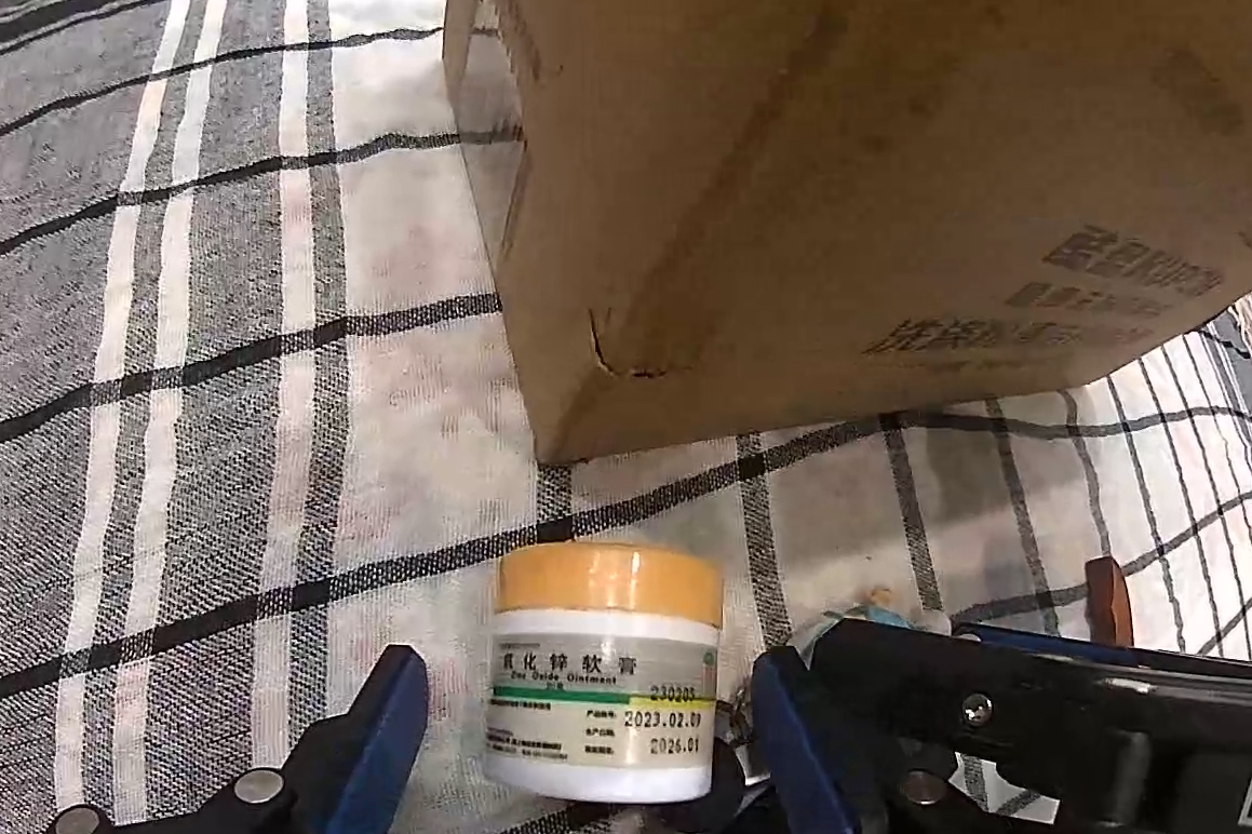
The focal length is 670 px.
Prompt: If every pixel's x were replaced by width minus x, which side would the cardboard box at pixel x=858, y=84 land on, right or left?
Response: Left.

Prompt: To get the cardboard box at pixel x=858, y=84 out of the picture by the longest sideways route, do I slide it left or right?
Response: Left.

Prompt: A graduated filter darkens the photo progressively toward its top edge. Which of the small white cylinder at pixel x=600, y=709 or the orange lid gets darkened more?
Response: The orange lid.

